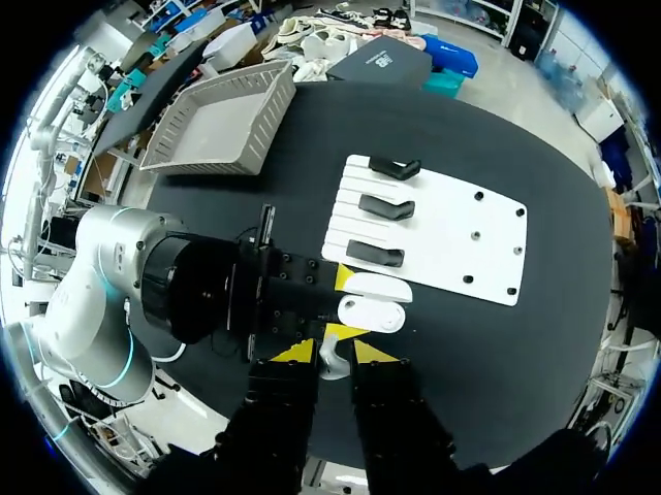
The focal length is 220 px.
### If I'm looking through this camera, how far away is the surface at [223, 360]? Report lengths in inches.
12.5 in

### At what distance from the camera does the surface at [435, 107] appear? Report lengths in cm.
28.9 cm

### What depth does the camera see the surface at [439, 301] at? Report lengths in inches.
10.5 in

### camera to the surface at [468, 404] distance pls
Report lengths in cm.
23.9 cm

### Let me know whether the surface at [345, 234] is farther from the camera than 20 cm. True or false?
true

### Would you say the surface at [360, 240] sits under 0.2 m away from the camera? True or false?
false

